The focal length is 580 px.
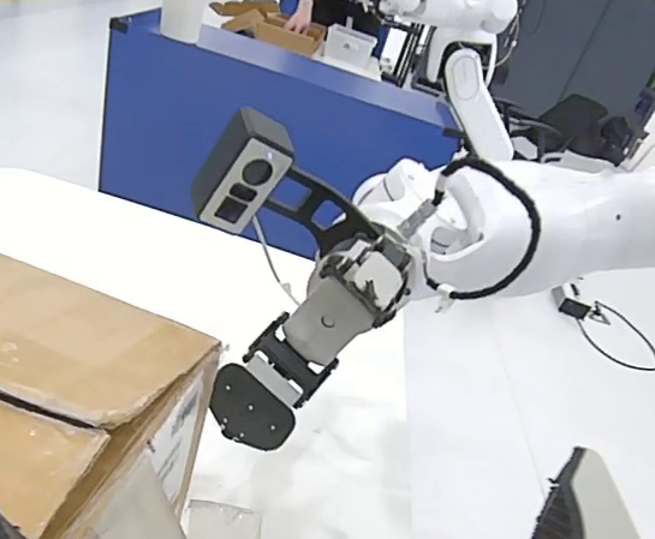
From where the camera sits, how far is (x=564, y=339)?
2.566 metres

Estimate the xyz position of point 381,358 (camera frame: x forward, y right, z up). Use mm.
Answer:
(671, 63, -101)

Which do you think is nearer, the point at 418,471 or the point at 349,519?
the point at 349,519

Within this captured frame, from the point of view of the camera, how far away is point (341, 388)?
595mm

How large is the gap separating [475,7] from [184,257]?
5.982ft

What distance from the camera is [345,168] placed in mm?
1117

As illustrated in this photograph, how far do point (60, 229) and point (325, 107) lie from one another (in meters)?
0.538

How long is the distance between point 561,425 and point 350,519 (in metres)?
1.737

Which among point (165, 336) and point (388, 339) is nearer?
point (165, 336)

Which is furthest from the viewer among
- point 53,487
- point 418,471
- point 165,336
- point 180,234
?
point 418,471

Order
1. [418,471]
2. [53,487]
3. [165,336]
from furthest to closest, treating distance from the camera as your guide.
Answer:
[418,471], [165,336], [53,487]

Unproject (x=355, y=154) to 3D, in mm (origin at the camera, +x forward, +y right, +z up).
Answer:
(1107, 47, 197)

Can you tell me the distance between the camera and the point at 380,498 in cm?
46.5

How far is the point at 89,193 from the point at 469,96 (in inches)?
79.18

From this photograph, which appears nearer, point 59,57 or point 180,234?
point 180,234

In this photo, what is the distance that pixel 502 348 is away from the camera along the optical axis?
2.318 meters

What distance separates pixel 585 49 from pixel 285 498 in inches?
247.49

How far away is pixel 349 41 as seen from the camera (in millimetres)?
2633

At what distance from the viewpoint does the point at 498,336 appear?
2399mm

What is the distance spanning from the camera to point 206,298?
670 millimetres

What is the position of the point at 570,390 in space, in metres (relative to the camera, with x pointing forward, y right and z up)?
(2.181, 0.910, -0.445)

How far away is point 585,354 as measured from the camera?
2501 mm

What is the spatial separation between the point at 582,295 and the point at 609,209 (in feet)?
9.214
